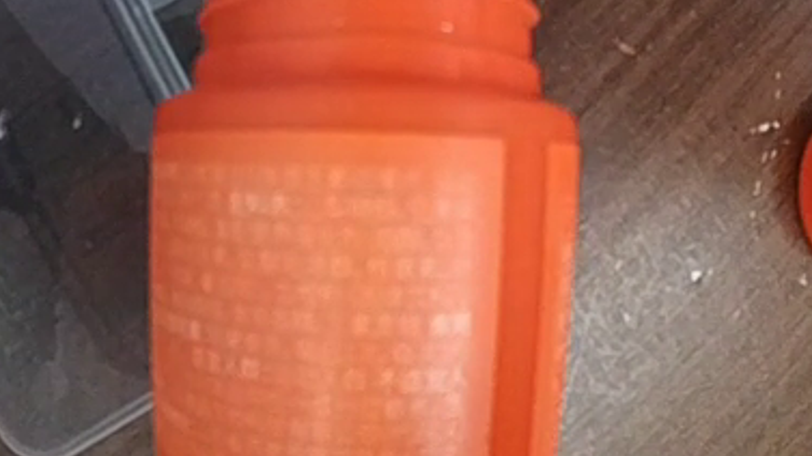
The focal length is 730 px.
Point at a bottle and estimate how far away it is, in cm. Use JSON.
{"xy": [367, 166], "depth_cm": 6.5}
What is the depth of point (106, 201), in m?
0.16
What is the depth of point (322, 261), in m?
0.07
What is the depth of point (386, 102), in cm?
6.6
